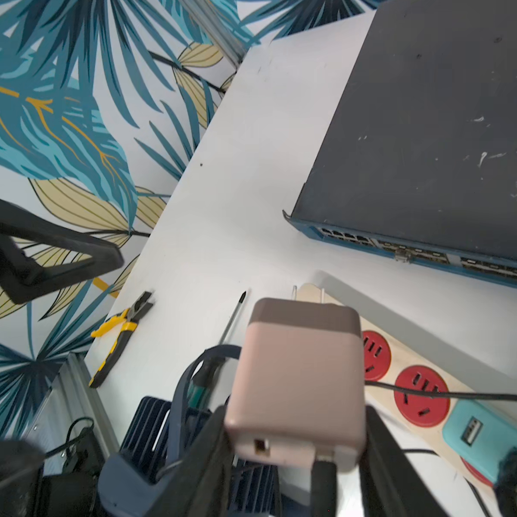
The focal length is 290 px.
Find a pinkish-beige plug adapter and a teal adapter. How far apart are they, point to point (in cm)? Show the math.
Pinkish-beige plug adapter: pixel (296, 413), depth ≈ 8.0 cm
Teal adapter: pixel (479, 433), depth ≈ 14.3 cm
Offset across the image ≈ 10.0 cm
Depth offset = 14.3 - 8.0 = 6.3 cm
Distance = sqrt(offset across the image^2 + depth offset^2) = sqrt(10.0^2 + 6.3^2) = 11.8 cm
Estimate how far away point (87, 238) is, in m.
0.161
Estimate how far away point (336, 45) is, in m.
0.461
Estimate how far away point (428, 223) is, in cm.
23.0
